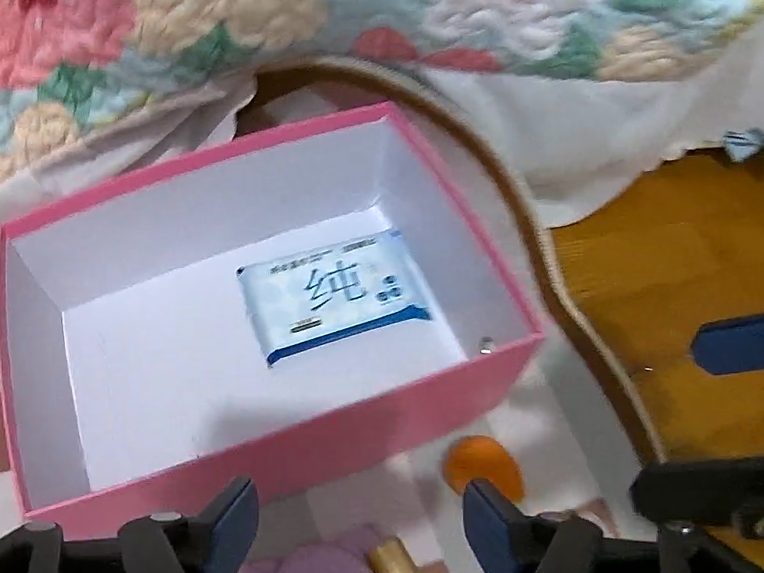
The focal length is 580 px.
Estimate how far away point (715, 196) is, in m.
0.523
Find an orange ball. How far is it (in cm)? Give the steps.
Position in the image: (479, 456)
Opposite edges: (444, 461), (520, 472)
Size in pixels = sqrt((520 - 444)^2 + (472 - 461)^2) = 77 px
Actual size: about 4.7 cm
Distance from the camera = focal length * actual size / size in pixels = 580 * 4.7 / 77 = 35.4 cm
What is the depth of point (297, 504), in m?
0.348
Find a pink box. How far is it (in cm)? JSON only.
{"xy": [141, 393], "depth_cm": 38.0}
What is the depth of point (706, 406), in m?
0.393
